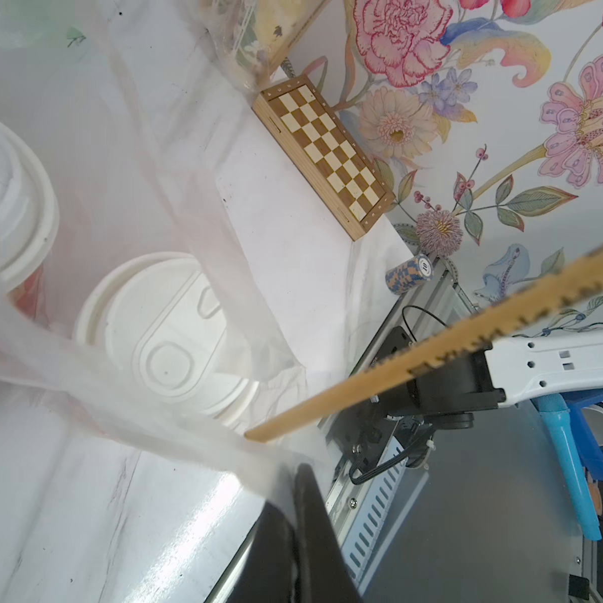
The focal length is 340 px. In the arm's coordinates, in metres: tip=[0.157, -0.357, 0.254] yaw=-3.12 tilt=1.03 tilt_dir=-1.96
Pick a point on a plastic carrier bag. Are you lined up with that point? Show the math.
Plastic carrier bag: at (3, 179)
Where the gripper would land if it went straight down: (135, 470)
Offset right in the picture ≈ -0.100 m
Offset up in the picture ≈ 0.106 m
Picture right, in the arm's axes = (cos(yaw), sin(yaw)) = (cos(-3.12), sin(-3.12)) = (-1.000, -0.022)
Picture up, in the arm's axes = (-sin(yaw), cos(yaw)) = (0.022, -1.000)
Move = offset right * picture right + offset up * picture up = -0.100 * (-1.000, -0.022) + 0.106 * (0.022, -1.000) = (0.102, -0.104) m
Goal = tip + move = (0.157, -0.357) + (0.102, -0.104) = (0.259, -0.461) m
Length of the move = sqrt(0.102^2 + (-0.104)^2) = 0.146 m
Lined up (within 0.02 m)? 0.146 >= 0.02, so no
